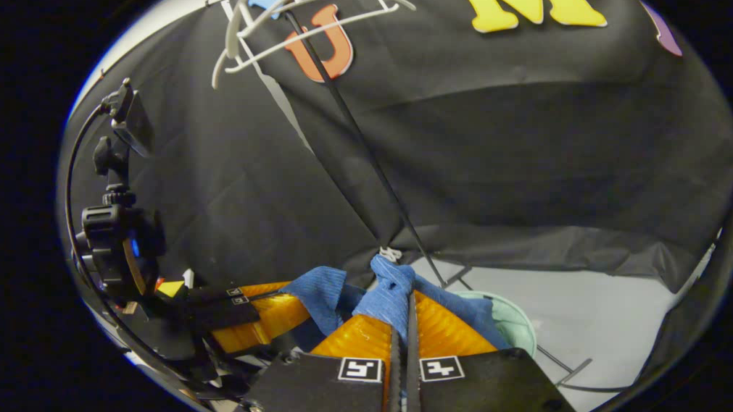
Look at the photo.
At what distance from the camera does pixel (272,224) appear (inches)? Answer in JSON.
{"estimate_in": 42.8}

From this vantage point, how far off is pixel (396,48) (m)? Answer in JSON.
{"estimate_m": 0.471}

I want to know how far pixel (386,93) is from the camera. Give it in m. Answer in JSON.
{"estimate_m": 0.576}

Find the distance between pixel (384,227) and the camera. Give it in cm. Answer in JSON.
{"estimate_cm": 115.1}

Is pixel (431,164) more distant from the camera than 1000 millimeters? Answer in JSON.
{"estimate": false}

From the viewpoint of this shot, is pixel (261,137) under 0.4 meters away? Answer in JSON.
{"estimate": false}

